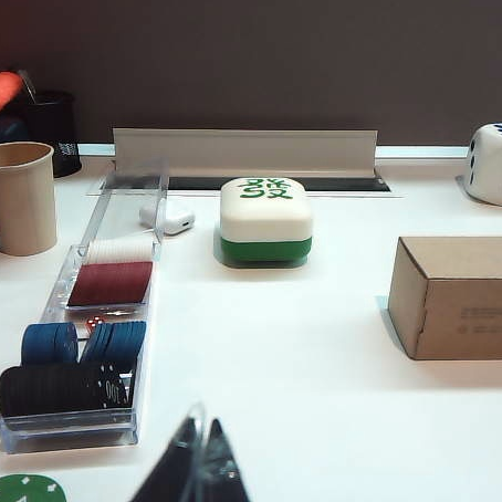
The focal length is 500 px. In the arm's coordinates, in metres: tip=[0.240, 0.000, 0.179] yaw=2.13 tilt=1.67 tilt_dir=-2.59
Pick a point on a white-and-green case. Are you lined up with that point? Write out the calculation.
White-and-green case: pixel (264, 220)
Going straight down, the gripper lands: below the picture
Offset right in the picture ≈ 0.019 m
Offset up in the picture ≈ 0.345 m
Picture right, in the arm's axes = (cos(yaw), sin(yaw)) = (cos(2.13), sin(2.13)) = (-0.531, 0.848)
Picture up, in the arm's axes = (-sin(yaw), cos(yaw)) = (-0.848, -0.531)
Move = offset right · picture right + offset up · picture up = 0.019 · (-0.531, 0.848) + 0.345 · (-0.848, -0.531) = (-0.303, -0.167) m
New position = tip + move = (0.240, 0.000) + (-0.303, -0.167) = (-0.063, -0.167) m
Length of the move = √((-0.303)² + (-0.167)²) = 0.346 m
Lined up (within 0.02 m)? 0.346 ≥ 0.02, so no
